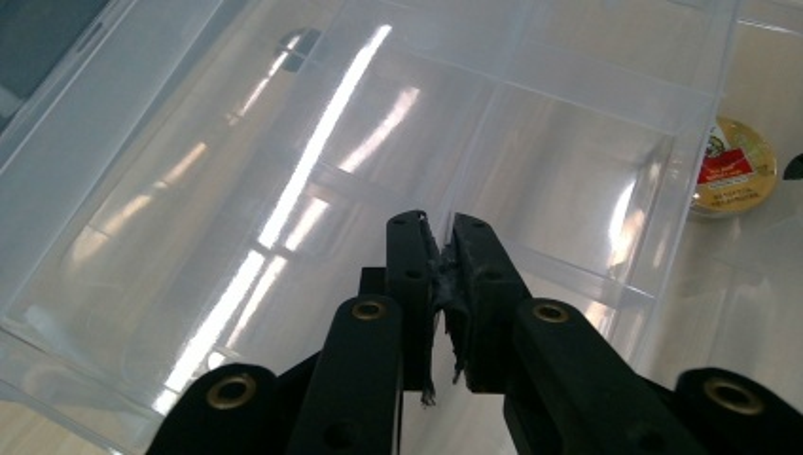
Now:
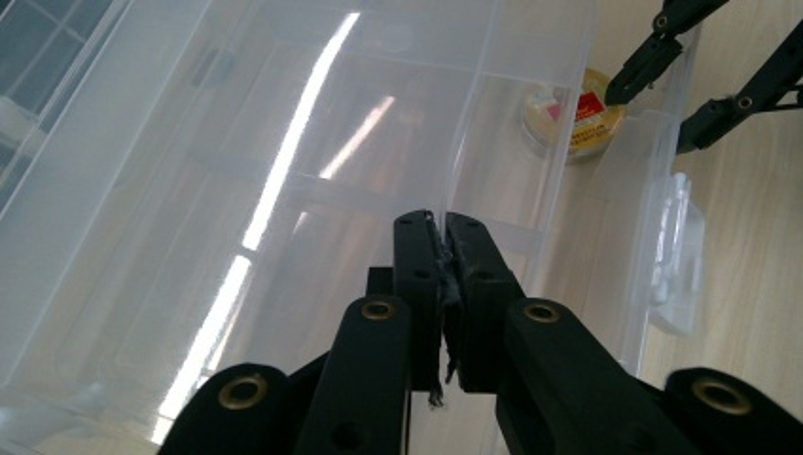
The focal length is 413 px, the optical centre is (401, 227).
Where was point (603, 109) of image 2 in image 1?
[751, 170]
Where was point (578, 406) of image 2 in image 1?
on the gripper
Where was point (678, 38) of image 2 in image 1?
moved
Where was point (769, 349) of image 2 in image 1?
out of view
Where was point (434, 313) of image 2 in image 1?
on the gripper
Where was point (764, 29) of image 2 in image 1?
out of view
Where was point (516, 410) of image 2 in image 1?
on the gripper
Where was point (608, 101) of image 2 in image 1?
[782, 172]
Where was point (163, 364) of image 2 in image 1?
hidden
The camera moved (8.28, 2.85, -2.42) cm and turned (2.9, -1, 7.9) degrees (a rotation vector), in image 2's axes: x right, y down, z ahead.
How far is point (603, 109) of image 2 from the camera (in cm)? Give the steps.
Same point in image 1: (751, 170)
Lens distortion: small
Corrected for the turn = (751, 170) rotated by (-2.9, 1, -7.9) degrees = (751, 142)
Disparity in x = 751 - 603 = 148 px
Pixels from centre = 751 - 401 = 350 px
Depth = (focal length * move right - pixels from centre * move ahead) / disparity = (413 * 8.28 - 350 * (-2.42)) / 148 = (3419.64 - (-847)) / 148 = 4266.64 / 148 = 28.8 cm
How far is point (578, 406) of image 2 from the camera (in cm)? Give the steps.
Same point in image 1: it moves with the camera, so can't triangulate
Depth by eye ≈ 5.3 cm
